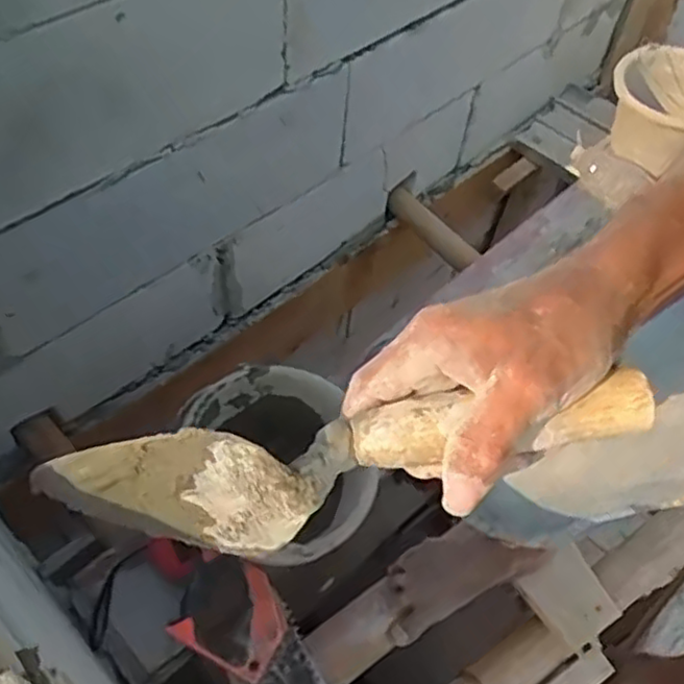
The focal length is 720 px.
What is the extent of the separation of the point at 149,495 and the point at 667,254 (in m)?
0.26

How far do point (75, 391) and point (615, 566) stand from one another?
0.81 metres

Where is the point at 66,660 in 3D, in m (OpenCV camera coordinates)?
(-0.346, 0.399, 0.897)

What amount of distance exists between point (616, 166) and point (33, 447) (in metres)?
1.20

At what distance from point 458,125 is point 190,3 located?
74.6cm

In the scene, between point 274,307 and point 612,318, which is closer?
point 612,318

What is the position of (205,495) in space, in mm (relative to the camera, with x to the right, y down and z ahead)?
(-59, 67, 312)

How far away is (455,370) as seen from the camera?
310mm

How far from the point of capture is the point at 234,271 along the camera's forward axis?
1.17 meters

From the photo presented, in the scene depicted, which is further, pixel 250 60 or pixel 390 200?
pixel 390 200

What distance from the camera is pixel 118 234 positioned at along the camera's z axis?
0.92 meters

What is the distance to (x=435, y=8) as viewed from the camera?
109.7 centimetres

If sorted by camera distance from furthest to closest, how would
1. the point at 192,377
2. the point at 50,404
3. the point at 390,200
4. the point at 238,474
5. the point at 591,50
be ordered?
the point at 591,50 > the point at 390,200 > the point at 192,377 > the point at 50,404 > the point at 238,474

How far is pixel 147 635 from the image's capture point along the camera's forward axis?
899mm

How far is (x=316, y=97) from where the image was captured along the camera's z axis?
1021 mm

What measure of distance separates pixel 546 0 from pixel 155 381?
3.326 ft

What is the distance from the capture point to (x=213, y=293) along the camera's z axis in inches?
46.05

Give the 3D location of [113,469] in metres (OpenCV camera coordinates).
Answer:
(-0.099, 0.055, 0.309)

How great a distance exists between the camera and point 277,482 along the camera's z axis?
0.29 m

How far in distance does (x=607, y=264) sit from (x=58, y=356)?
85.7cm

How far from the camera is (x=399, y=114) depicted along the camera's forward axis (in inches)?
48.51

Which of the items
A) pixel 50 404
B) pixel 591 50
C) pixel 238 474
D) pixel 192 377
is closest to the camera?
pixel 238 474

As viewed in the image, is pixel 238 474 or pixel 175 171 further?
pixel 175 171
